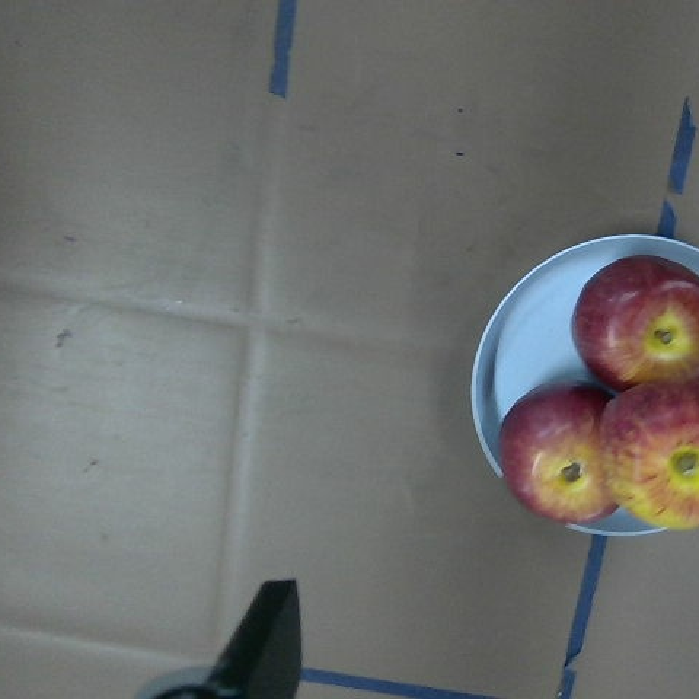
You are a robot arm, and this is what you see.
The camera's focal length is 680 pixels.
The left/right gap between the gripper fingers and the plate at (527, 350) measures 3.2 cm to the right.
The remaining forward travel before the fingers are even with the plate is 25.6 cm.
